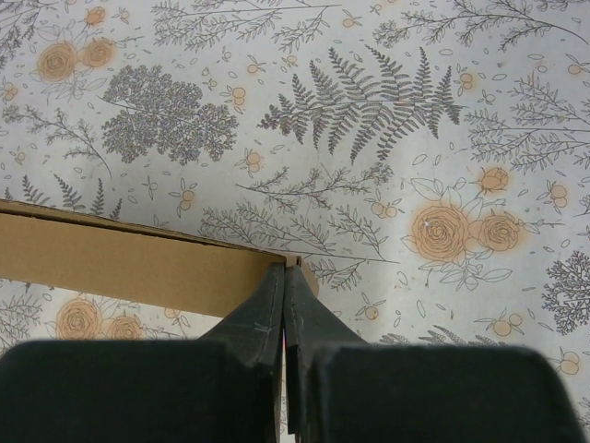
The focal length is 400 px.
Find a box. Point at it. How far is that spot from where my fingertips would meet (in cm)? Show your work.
Where the fingertips would meet: at (284, 275), depth: about 14.9 cm
Box: at (13, 240), depth: about 18.6 cm
Ahead = object depth - fingertip depth = 18.6 - 14.9 = 3.7 cm
Right of the fingertips: about -12.8 cm
Down from the fingertips: about -1.2 cm
Straight-line distance = sqrt(ahead^2 + right^2 + down^2) = sqrt(3.7^2 + (-12.8)^2 + (-1.2)^2) = 13.4 cm
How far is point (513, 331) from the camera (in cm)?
27.4
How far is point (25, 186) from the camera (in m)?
0.346
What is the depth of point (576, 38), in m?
0.304
